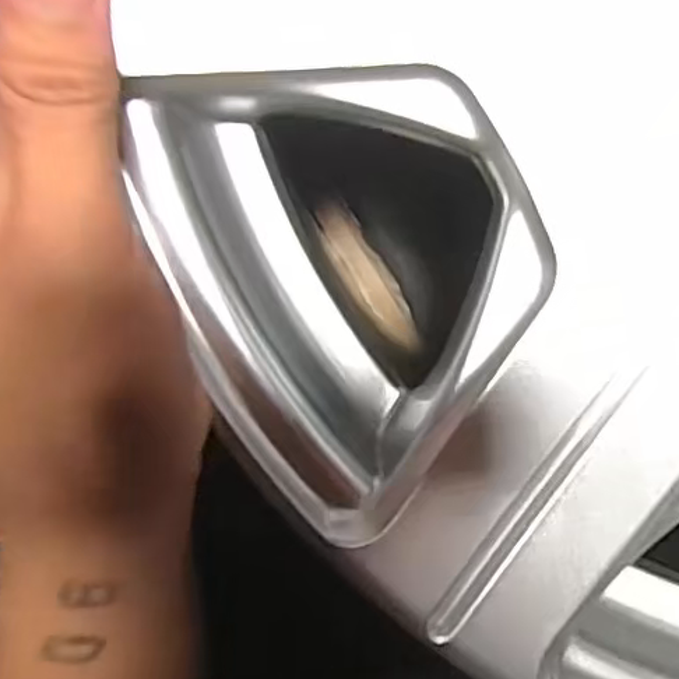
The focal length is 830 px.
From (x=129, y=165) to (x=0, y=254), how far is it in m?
0.066

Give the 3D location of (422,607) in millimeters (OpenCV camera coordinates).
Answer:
(23, 73, 232)

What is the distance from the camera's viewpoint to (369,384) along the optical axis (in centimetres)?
26.2

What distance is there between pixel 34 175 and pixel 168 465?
2.86 inches

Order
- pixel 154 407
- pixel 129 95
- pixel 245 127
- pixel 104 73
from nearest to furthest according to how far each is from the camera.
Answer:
pixel 104 73
pixel 154 407
pixel 129 95
pixel 245 127

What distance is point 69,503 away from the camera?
18.0cm

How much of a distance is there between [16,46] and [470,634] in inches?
7.24

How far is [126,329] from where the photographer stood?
0.557 feet

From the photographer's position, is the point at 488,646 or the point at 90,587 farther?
the point at 488,646

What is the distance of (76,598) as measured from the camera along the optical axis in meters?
0.195

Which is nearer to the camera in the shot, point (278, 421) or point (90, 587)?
point (90, 587)

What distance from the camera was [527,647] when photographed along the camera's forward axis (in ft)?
0.773

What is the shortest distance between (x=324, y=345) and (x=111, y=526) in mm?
91

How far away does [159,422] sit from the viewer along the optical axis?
7.36 inches

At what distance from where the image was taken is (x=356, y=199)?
44.2 centimetres

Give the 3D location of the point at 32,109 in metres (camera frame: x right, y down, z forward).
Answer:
(-0.057, -0.043, 0.156)

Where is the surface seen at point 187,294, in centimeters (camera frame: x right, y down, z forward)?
(-4.1, -1.3, 22.8)

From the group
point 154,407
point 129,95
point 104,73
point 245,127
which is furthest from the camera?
point 245,127

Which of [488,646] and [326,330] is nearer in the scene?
[488,646]

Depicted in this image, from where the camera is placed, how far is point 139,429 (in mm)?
181

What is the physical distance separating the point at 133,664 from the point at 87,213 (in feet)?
0.372

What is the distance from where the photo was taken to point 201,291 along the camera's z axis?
0.751ft
